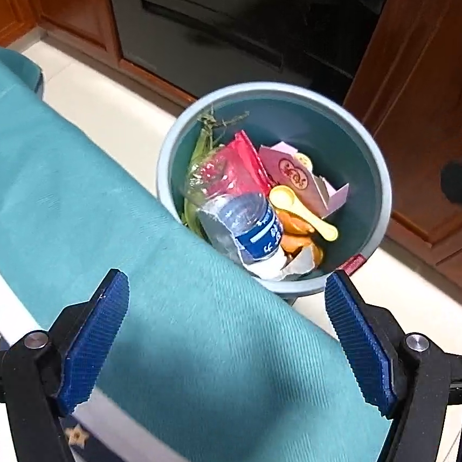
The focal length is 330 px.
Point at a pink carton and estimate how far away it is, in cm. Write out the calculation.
Position in the image: (316, 193)
Opposite edges: (259, 149), (341, 206)
Span in pixels = √((341 − 259)² + (206 − 149)²) = 100 px
Real span ≈ 12.2 cm
Distance = focal length × real span ÷ span in pixels = 330 × 12.2 ÷ 100 = 40.3 cm
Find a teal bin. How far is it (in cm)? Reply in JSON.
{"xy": [301, 117], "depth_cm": 39.0}
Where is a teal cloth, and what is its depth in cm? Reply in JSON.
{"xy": [211, 363], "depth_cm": 18.3}
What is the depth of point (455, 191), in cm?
11.9
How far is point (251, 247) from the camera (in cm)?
34.3
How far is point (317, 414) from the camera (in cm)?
16.8
